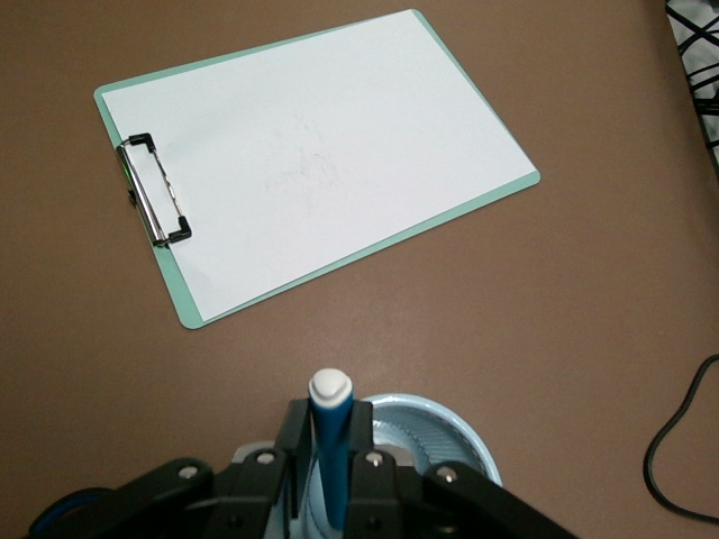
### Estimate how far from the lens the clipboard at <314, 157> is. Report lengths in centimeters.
The camera is separated from the clipboard at <314, 157> by 34.9 centimeters.

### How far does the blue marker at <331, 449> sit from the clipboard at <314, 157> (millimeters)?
Straight-line distance, the clipboard at <314, 157> to the blue marker at <331, 449>: 252 millimeters.

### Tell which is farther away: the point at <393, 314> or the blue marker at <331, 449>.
Of the point at <393, 314> and the blue marker at <331, 449>, the one with the larger depth is the point at <393, 314>.

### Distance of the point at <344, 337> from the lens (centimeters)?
Along the camera's viewing axis, the point at <344, 337> is 29.8 centimeters out.

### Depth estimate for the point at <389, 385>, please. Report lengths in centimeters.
From the viewpoint of this photo, the point at <389, 385> is 28.9 centimeters away.

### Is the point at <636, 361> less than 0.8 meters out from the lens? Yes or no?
Yes.

